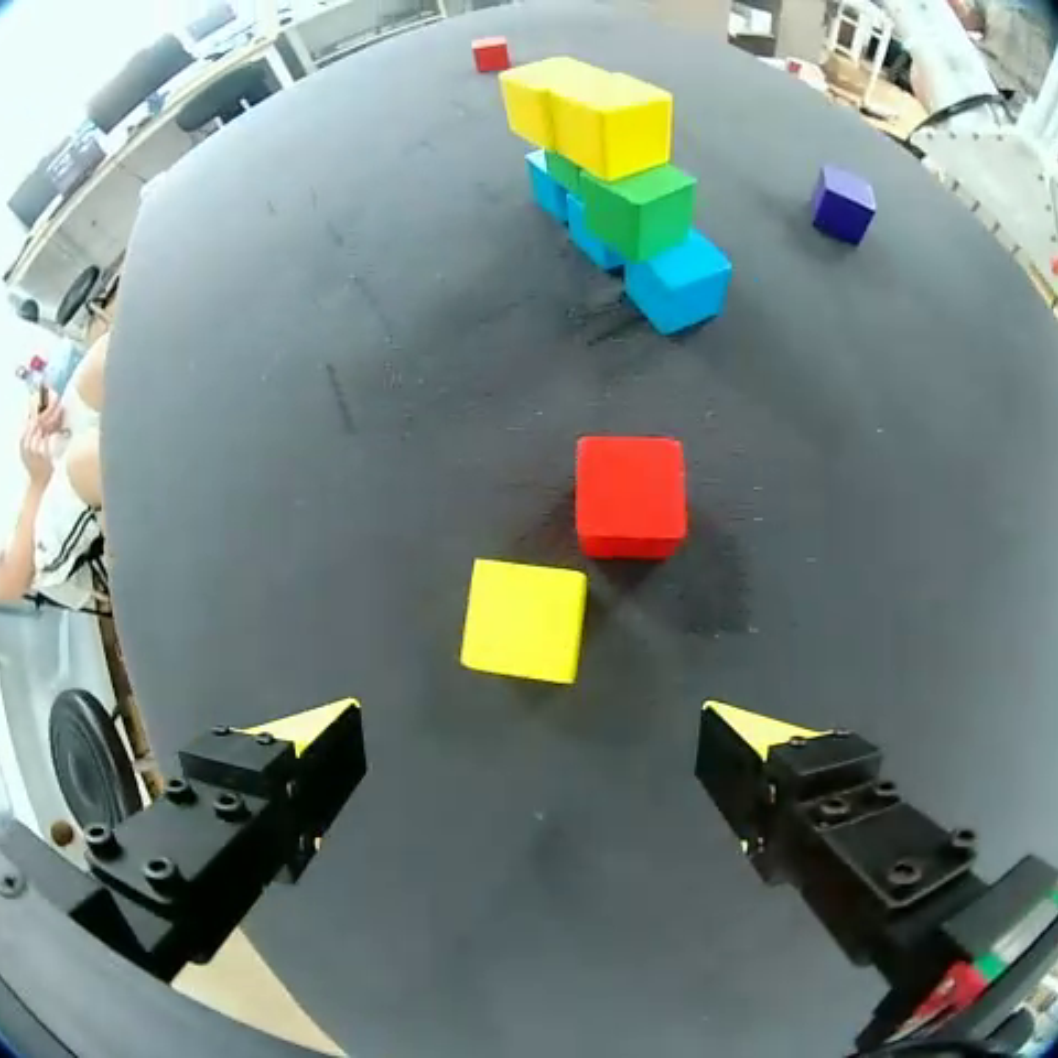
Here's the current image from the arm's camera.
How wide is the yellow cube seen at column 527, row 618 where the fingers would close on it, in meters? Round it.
0.03 meters
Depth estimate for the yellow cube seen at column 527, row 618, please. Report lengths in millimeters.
Its depth is about 129 millimeters.
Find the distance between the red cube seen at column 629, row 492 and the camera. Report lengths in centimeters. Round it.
It's 13 centimeters away.
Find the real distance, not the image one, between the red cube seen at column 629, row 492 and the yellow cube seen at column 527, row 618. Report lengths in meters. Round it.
My estimate is 0.05 meters.
